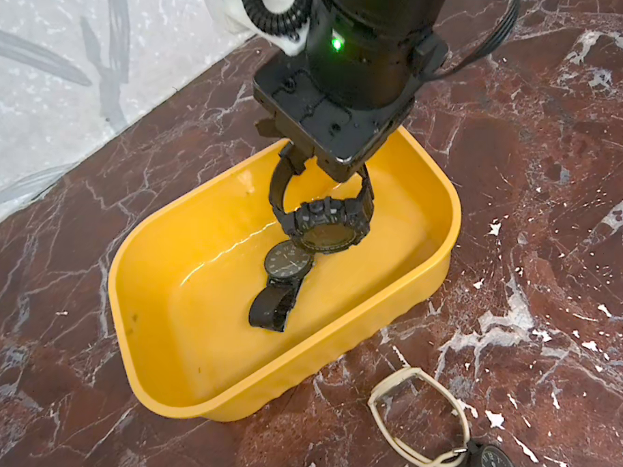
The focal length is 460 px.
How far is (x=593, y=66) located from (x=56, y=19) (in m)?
0.533

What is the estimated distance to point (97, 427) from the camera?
375mm

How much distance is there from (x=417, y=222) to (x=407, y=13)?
214mm

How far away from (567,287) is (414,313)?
0.115 m

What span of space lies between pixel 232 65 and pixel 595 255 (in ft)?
1.467

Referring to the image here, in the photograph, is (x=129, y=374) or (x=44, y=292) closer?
(x=129, y=374)

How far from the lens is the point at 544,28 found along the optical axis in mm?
462

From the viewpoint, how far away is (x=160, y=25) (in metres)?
0.569

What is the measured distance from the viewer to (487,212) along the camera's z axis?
368 mm

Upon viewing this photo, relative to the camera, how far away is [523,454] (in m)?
0.270

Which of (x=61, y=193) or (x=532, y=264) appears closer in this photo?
(x=532, y=264)

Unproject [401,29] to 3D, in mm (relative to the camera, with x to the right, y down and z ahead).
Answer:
(39, -80, 193)

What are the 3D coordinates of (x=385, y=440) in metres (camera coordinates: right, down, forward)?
(0.052, 0.132, 0.302)

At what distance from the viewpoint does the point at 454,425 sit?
0.292 metres

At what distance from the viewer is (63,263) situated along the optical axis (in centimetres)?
48.1

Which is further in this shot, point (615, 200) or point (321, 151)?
point (615, 200)

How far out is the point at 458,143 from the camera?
0.416 m

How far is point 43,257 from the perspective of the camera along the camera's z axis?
49.3 centimetres

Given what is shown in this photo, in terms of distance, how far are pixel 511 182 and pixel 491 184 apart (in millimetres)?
17

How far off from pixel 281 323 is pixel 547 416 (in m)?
0.201

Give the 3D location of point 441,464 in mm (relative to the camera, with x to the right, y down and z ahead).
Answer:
(81, 134, 268)

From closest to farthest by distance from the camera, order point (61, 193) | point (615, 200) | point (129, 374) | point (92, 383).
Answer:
point (129, 374), point (615, 200), point (92, 383), point (61, 193)

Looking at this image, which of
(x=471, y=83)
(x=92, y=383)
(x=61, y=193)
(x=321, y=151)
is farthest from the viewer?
(x=61, y=193)
